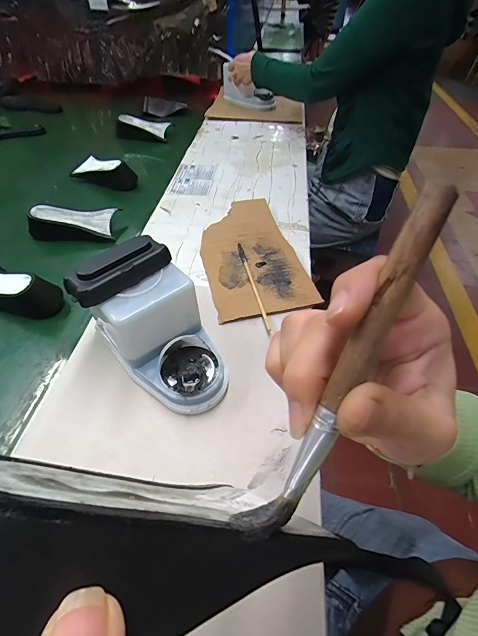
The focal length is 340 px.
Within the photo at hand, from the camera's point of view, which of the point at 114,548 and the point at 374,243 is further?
the point at 374,243

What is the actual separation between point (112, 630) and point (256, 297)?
0.41 metres

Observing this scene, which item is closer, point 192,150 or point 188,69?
point 192,150

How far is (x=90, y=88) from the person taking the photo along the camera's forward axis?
128.5cm

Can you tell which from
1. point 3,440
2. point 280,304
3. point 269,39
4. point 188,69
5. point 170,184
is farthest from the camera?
point 269,39

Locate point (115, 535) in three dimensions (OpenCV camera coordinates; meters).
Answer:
(-0.036, 0.064, 0.098)

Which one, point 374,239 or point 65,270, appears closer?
point 65,270

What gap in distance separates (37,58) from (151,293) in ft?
4.35

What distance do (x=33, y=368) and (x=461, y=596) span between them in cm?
51.8

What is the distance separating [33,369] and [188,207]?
40.2 centimetres

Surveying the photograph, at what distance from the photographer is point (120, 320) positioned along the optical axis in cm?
33.0

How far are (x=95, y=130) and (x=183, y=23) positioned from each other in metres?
0.51

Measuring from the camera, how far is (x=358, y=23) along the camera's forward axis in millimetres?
641

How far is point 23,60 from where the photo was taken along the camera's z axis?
115.9cm

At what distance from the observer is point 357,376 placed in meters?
0.12

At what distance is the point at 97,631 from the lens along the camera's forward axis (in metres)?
0.08

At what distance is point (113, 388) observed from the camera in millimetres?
387

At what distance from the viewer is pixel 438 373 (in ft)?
0.49

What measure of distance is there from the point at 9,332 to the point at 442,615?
58.3 cm

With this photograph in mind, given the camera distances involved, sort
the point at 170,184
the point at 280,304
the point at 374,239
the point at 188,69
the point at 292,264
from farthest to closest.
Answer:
the point at 188,69 → the point at 374,239 → the point at 170,184 → the point at 292,264 → the point at 280,304

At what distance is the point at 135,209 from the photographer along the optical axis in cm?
69.9

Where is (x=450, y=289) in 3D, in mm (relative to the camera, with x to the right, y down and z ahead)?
(1045, -143, 1657)

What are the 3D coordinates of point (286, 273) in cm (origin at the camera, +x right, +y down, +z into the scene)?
(7.2, -6.8, 51.3)
